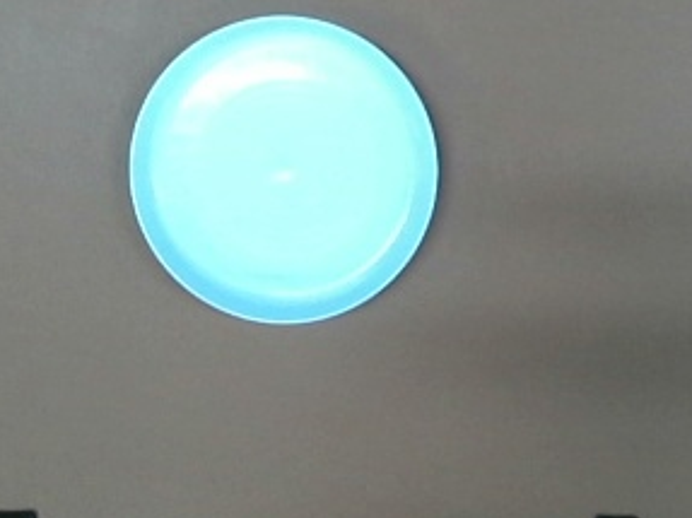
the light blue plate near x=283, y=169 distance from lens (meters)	0.576
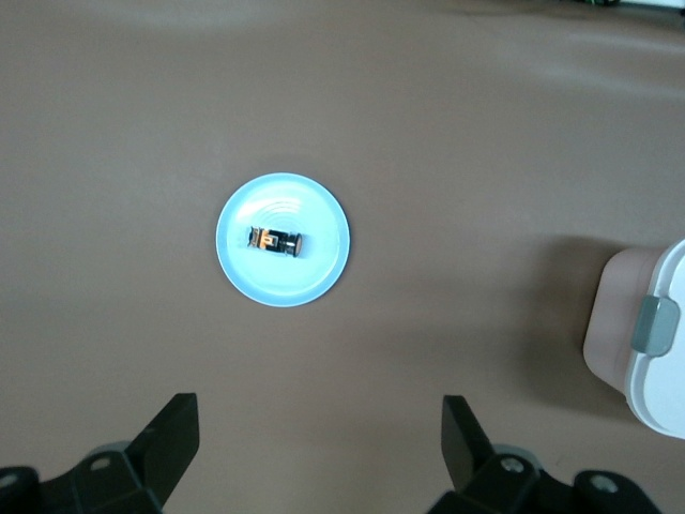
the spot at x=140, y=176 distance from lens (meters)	0.589
